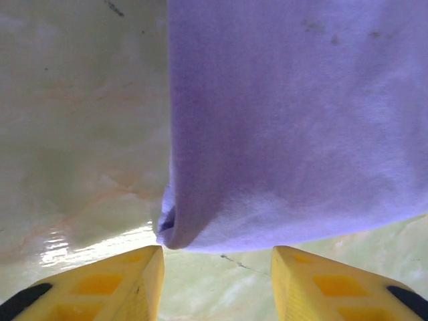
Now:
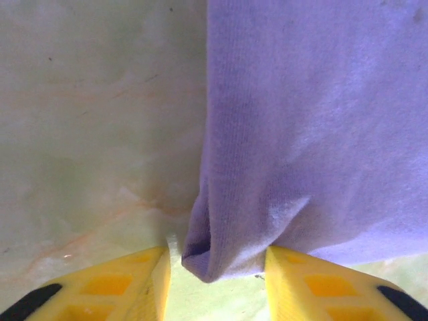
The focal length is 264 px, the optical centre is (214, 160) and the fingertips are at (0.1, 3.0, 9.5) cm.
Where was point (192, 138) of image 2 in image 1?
[162, 134]
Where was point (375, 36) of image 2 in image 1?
[304, 54]
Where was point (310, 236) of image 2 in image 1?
[265, 217]
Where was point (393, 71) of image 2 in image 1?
[321, 81]
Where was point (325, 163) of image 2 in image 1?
[274, 155]
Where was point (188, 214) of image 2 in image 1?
[160, 198]
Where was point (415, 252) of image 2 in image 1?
[355, 230]
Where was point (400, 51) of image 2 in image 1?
[325, 66]
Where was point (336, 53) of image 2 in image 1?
[273, 66]
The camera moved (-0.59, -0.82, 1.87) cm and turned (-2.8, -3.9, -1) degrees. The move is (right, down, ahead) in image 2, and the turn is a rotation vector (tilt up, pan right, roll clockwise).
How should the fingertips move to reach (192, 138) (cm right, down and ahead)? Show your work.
Match in image 1: (162, 134)
Lens distortion: small
With the camera's turn undone = (162, 134) rotated by (2.8, 3.9, 1) degrees = (181, 121)
Parallax in y = 121 - 138 = -17 px
Pixels from centre = 121 - 160 = -39 px
Depth = (focal length * move down - pixels from centre * move ahead) / parallax = (264 * (-0.82) - (-39) * 1.87) / (-17) = (-216.48 - (-72.93)) / (-17) = -143.55 / (-17) = 8.4 cm
Right of the camera = (x - centre x) * depth / focal length = (192 - 214) * 8.4 / 264 = -0.7 cm
Down from the camera = (y - centre y) * depth / focal length = (138 - 160) * 8.4 / 264 = -0.7 cm
From the fingertips = (right, down, depth) - fingertips = (-0.7, -0.7, 8.4) - (0.1, 3.0, 9.5) = (-0.8, -3.7, -1.1) cm
Would closing now pinch that exact spot? no
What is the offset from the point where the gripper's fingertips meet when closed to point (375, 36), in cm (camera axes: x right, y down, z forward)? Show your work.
Match in image 1: (304, 54)
Lens distortion: small
With the camera's turn undone = (304, 54) rotated by (2.8, 3.9, 1) degrees = (329, 37)
Parallax in x = 329 - 375 = -46 px
Pixels from centre = 329 - 214 = 115 px
Depth = (focal length * move right - pixels from centre * move ahead) / parallax = (264 * (-0.59) - 115 * 1.87) / (-46) = (-155.76 - 215.05) / (-46) = -370.81 / (-46) = 8.1 cm
Right of the camera = (x - centre x) * depth / focal length = (375 - 214) * 8.1 / 264 = 4.9 cm
Down from the camera = (y - centre y) * depth / focal length = (36 - 160) * 8.1 / 264 = -3.8 cm
From the fingertips = (right, down, depth) - fingertips = (4.9, -3.8, 8.1) - (0.1, 3.0, 9.5) = (4.8, -6.8, -1.4) cm
Would closing now pinch that exact spot? no
